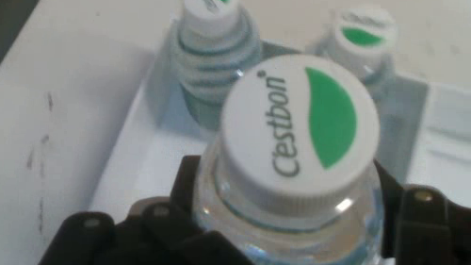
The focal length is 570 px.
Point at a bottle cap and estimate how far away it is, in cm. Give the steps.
Position in the image: (298, 142)
Edge pixels: (227, 100), (366, 169)
Apparent size = √((366 − 227)² + (169 − 100)²) = 155 px
Actual size ≈ 3.4 cm
Depth = focal length × actual size ÷ apparent size = 570 × 3.4 ÷ 155 = 12.5 cm
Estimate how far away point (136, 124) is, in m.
0.419
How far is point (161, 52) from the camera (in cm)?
42.7
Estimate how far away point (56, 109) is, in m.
0.501
